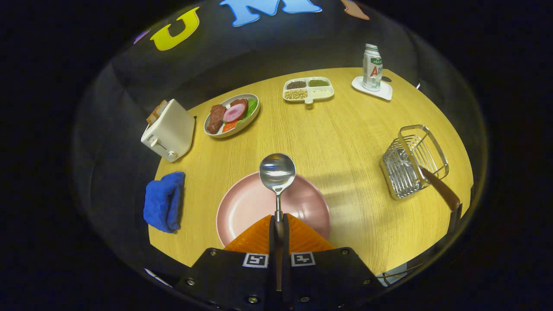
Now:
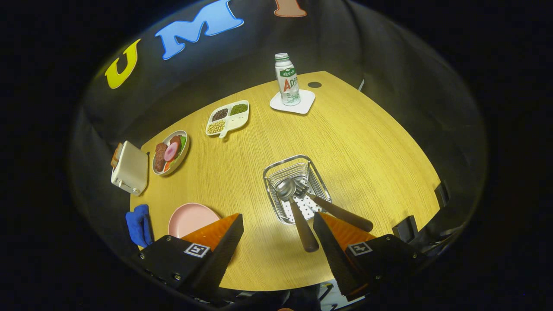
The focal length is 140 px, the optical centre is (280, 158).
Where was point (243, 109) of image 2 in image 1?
[324, 84]
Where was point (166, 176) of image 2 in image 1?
[223, 139]
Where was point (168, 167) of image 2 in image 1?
[229, 128]
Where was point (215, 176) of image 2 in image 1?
[302, 141]
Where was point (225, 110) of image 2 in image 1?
[302, 82]
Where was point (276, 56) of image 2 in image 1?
[367, 45]
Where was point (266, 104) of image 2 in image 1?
[347, 85]
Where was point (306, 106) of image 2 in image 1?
[387, 94]
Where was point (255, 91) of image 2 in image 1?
[329, 72]
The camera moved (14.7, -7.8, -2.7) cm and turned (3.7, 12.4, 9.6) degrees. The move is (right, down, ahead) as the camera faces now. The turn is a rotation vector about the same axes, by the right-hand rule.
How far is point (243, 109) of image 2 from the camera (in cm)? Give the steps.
Match in image 1: (324, 84)
Lens distortion: too large to triangulate
Depth by eye ≈ 46.1 cm
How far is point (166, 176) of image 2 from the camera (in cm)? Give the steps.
Match in image 1: (223, 139)
Lens distortion: too large to triangulate
Depth by eye ≈ 36.2 cm
